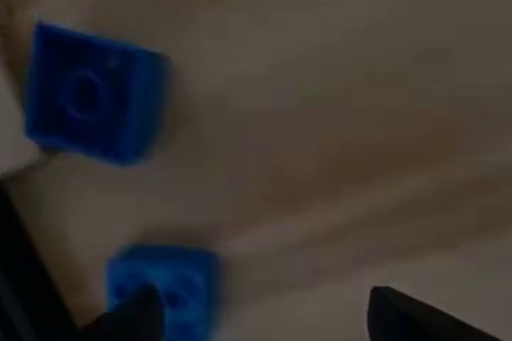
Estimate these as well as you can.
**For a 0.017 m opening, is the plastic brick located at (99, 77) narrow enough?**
No.

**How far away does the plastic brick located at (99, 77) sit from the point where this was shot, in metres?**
From where the picture was taken, the plastic brick located at (99, 77) is about 0.126 m away.

